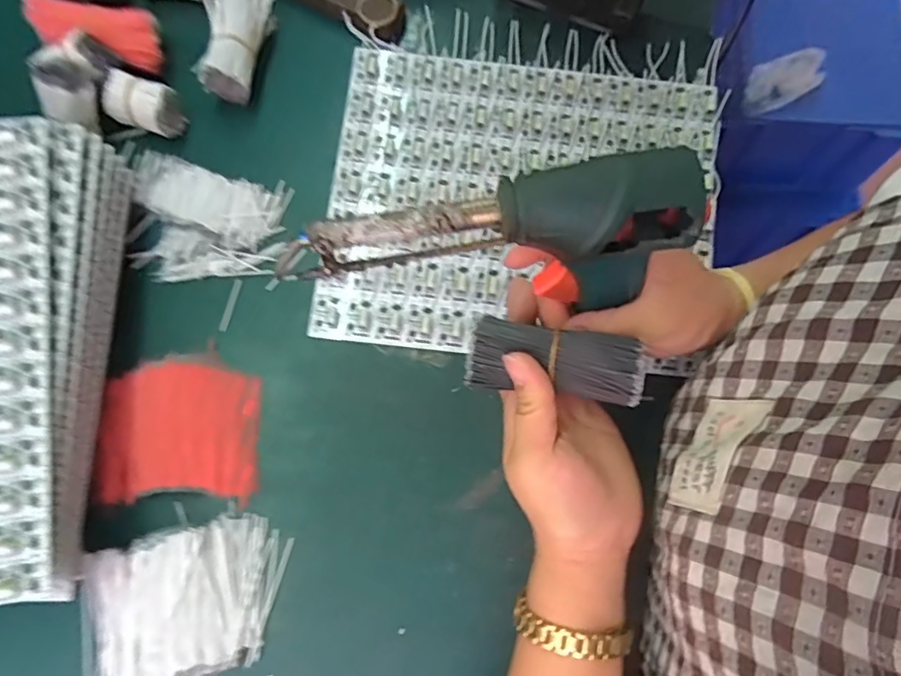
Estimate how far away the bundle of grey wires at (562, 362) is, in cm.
28.1
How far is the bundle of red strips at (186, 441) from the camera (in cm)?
37.8
